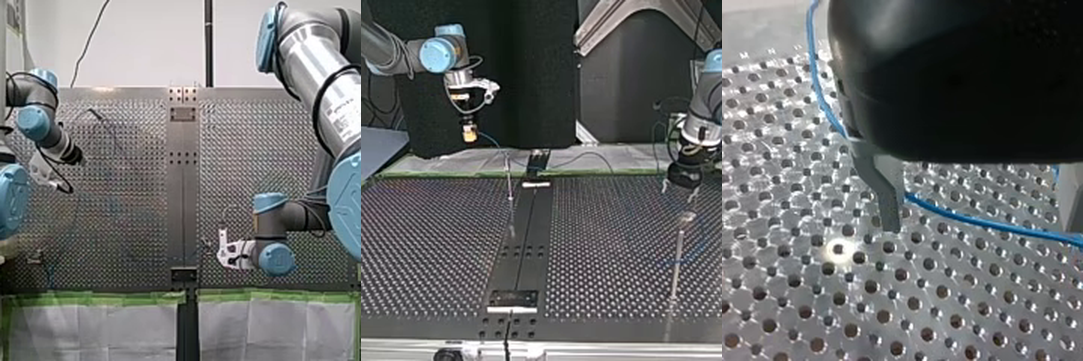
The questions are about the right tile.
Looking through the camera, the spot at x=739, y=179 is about 31 cm away.
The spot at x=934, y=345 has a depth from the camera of 27 cm.
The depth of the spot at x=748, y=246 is 29 cm.
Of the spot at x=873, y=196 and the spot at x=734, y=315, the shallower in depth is the spot at x=734, y=315.
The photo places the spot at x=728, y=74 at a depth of 35 cm.
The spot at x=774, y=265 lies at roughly 28 cm from the camera.
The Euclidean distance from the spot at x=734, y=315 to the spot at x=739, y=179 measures 9 cm.
